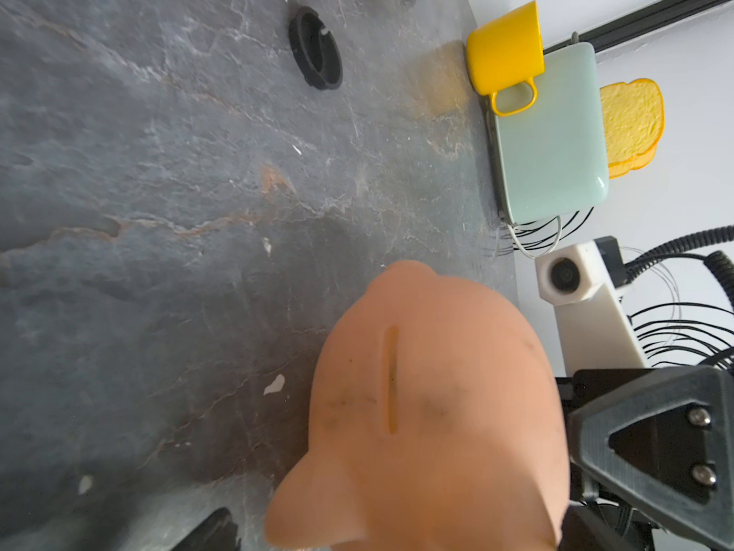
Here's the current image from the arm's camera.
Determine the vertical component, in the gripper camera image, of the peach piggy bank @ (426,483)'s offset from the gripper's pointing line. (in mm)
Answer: 5 up
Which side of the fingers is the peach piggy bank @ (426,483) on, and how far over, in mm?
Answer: 8 to the right
